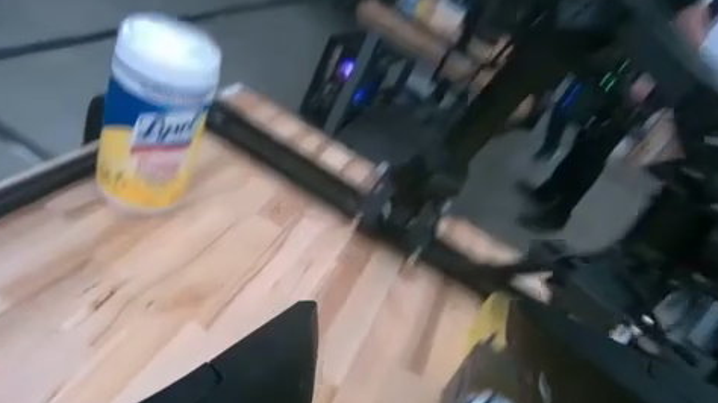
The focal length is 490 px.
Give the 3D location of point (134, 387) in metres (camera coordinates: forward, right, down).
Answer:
(0.448, -0.207, 0.171)

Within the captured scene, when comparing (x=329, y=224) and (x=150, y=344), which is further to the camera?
(x=329, y=224)

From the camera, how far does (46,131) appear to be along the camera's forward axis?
1946 millimetres

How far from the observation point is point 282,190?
785 millimetres

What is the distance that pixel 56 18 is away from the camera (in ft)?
8.600

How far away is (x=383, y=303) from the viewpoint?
0.675 meters

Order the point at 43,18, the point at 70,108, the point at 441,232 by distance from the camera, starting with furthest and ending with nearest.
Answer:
the point at 43,18 > the point at 70,108 > the point at 441,232

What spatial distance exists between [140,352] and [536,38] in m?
0.534

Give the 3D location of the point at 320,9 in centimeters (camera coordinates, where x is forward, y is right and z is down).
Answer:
(475.2, -36.1, -181.2)

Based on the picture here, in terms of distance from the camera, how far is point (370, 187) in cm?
88.1

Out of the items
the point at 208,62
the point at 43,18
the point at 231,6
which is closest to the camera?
the point at 208,62

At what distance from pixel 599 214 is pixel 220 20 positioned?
3.111m

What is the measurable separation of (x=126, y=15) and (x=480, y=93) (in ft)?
9.754

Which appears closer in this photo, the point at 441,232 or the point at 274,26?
the point at 441,232

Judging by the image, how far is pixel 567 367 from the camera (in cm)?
7.8

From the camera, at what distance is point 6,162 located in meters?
1.739

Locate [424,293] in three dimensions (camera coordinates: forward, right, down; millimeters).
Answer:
(730, 99, 138)

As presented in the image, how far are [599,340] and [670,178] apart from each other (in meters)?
0.393

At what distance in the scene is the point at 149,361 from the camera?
1.555ft

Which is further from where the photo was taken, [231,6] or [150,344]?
[231,6]

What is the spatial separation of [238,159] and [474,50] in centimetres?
139.0

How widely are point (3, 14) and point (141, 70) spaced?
257.3 centimetres

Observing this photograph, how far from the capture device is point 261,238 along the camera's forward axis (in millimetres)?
675
